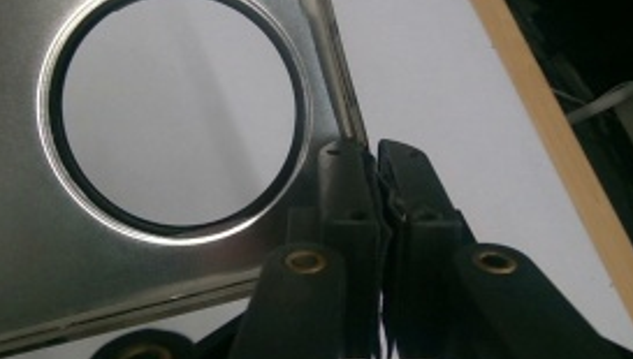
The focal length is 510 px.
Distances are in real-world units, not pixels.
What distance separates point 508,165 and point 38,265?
0.985 ft

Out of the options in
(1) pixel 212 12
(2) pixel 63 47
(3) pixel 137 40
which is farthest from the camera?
(1) pixel 212 12

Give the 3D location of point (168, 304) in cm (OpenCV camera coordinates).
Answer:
(-3.8, 3.2, 13.1)

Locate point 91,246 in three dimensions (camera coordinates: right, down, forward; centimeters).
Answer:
(-5.4, 1.6, 12.4)

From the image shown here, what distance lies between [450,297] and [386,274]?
0.043 feet

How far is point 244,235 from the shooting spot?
133 millimetres

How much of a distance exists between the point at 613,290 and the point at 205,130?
0.310 metres

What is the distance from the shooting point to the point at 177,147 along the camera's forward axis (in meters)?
0.216

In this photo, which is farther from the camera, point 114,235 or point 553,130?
point 553,130

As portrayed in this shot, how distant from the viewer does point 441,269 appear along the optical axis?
7.8 centimetres

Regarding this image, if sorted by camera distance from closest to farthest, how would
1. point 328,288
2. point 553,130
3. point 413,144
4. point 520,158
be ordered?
point 328,288 < point 413,144 < point 520,158 < point 553,130

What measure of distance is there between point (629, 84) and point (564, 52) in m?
0.508

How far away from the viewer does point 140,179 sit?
203 mm

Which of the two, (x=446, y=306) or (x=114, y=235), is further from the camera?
(x=114, y=235)

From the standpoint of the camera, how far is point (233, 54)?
0.249 metres

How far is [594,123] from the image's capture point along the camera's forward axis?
1.883 metres

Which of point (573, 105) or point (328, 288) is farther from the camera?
point (573, 105)

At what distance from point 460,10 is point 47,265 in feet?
1.142

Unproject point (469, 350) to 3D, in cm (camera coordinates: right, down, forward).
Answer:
(2.0, 2.2, 6.7)

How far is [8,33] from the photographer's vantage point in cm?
10.9

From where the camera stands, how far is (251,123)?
24.1 cm

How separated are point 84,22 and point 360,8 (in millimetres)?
232

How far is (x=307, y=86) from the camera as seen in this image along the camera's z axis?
0.423 feet
